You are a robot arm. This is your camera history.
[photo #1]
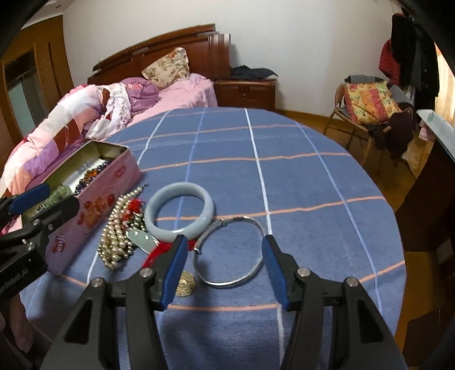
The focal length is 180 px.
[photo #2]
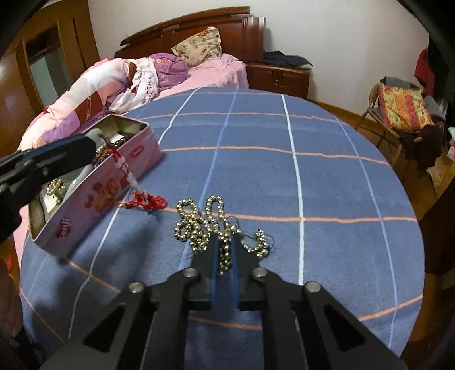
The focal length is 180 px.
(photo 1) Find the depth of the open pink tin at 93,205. It's about 16.8 cm away.
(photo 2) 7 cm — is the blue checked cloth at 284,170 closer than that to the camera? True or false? false
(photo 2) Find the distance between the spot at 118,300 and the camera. Its depth is about 5.5 cm.
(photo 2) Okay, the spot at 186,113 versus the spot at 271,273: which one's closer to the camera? I'd say the spot at 271,273.
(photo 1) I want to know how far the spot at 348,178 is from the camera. It's roughly 18.5 cm from the lens.
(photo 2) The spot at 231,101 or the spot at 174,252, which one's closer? The spot at 174,252 is closest.
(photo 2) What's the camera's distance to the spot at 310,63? That's 106.8 cm.
